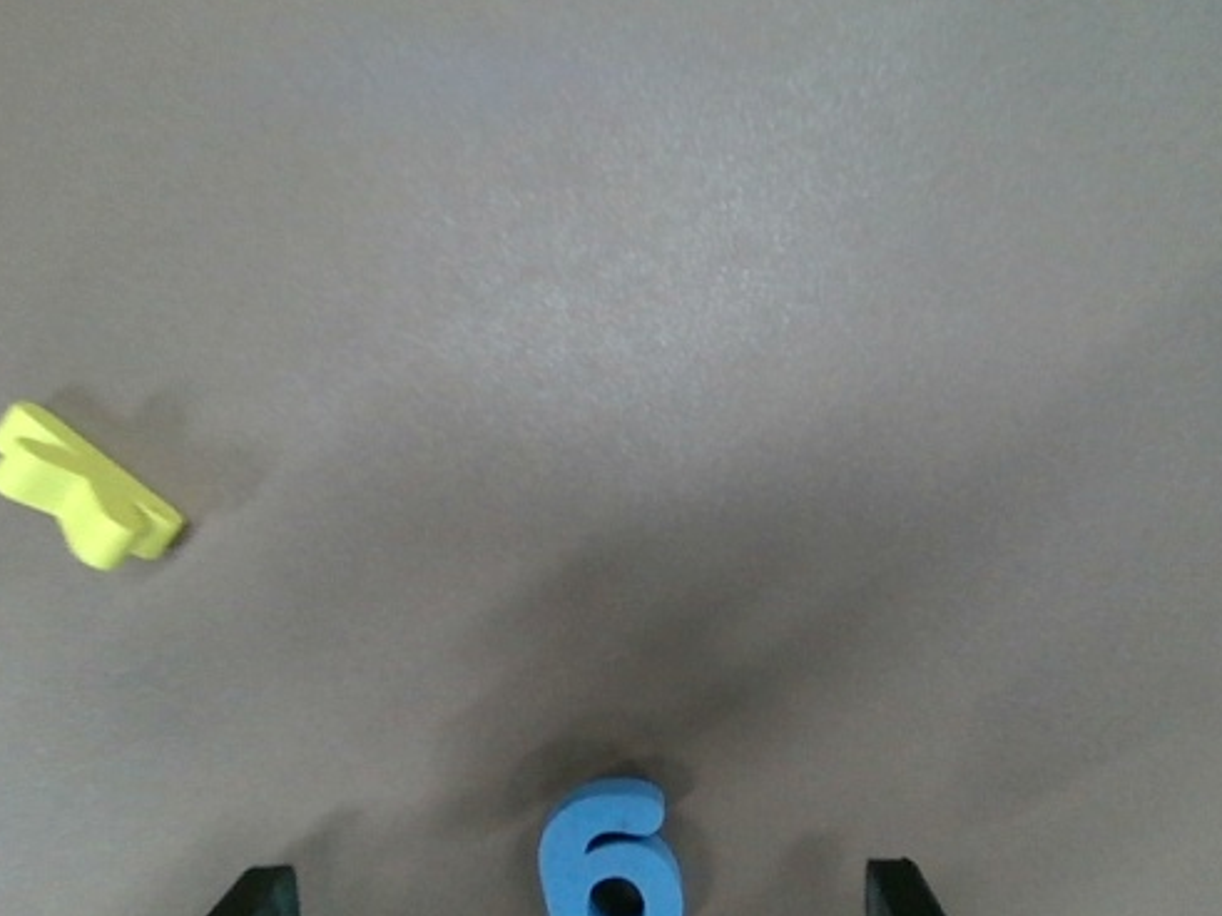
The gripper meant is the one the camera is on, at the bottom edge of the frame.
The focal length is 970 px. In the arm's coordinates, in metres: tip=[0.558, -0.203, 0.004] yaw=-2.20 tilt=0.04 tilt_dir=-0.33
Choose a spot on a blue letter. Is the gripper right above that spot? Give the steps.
Blue letter: pixel (611, 877)
Going straight down, the gripper lands at: (584, 872)
Gap right in the image ≈ 0.004 m
Gap up in the image ≈ -0.001 m
Image right, in the arm's axes = (cos(yaw), sin(yaw)) = (cos(-2.20), sin(-2.20)) = (-0.589, -0.808)
Image up, in the arm's axes = (-sin(yaw), cos(yaw)) = (0.808, -0.589)
Move = gap right × image right + gap up × image up = 0.004 × (-0.589, -0.808) + (-0.001) × (0.808, -0.589) = (-0.003, -0.003) m
Goal = tip + move = (0.558, -0.203) + (-0.003, -0.003) = (0.555, -0.206) m
Length of the move = √((-0.003)² + (-0.003)²) = 0.004 m
Lined up (within 0.02 m)? 0.004 < 0.02, so yes
